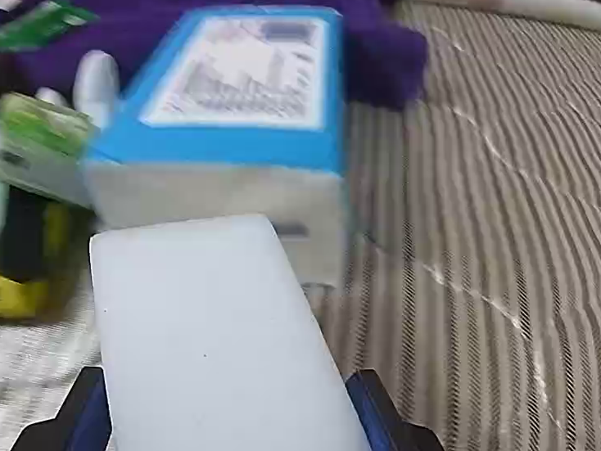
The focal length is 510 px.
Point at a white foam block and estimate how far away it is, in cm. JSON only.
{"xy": [239, 437], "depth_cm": 9.4}
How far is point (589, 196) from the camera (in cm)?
21.6
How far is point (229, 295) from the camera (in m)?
0.118
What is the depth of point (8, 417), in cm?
16.3
